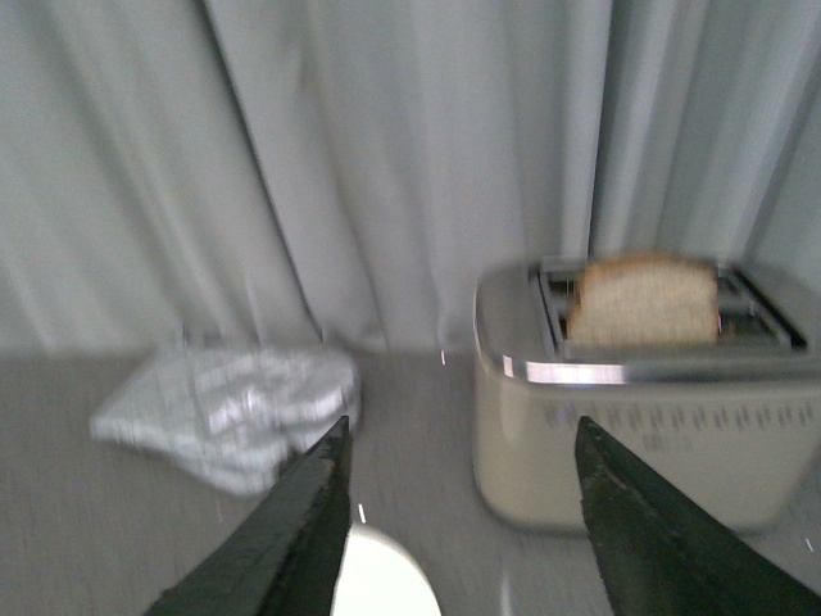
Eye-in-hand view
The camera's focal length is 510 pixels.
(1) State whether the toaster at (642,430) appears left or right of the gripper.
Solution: Right
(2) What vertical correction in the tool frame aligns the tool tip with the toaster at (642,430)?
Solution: 164 mm down
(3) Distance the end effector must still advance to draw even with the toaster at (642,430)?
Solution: Around 176 mm
